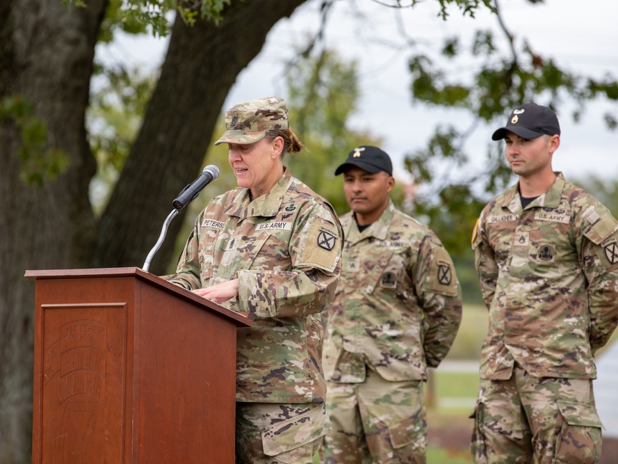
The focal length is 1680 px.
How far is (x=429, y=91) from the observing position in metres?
20.7

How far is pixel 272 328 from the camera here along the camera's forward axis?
23.4 ft

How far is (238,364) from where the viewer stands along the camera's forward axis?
7.12 m

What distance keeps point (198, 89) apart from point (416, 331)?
15.5 ft

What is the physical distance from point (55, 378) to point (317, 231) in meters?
1.46

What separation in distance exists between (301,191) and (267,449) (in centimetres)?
122

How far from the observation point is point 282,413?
7.01 m

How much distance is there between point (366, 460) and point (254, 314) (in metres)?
4.74

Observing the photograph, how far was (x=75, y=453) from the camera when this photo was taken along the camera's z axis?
19.4 feet

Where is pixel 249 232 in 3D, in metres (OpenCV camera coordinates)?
(-0.26, 0.00, 7.31)

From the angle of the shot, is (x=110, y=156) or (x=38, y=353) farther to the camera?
(x=110, y=156)

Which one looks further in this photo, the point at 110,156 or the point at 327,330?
the point at 110,156

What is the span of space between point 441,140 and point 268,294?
537 inches

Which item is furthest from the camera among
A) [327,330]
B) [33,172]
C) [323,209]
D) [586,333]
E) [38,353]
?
[33,172]

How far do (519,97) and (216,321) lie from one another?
1394cm

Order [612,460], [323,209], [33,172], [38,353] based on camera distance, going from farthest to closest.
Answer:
[612,460], [33,172], [323,209], [38,353]

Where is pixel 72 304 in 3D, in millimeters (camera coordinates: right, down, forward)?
(-848, 259, 6015)

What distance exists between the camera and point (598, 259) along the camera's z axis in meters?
9.23

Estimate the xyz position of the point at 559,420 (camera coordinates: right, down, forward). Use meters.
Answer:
(1.35, 1.02, 9.03)

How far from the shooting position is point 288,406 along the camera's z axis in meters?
7.04

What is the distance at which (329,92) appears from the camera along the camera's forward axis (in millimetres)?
23468

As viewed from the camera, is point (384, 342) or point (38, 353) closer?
point (38, 353)

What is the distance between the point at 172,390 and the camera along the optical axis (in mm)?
6131
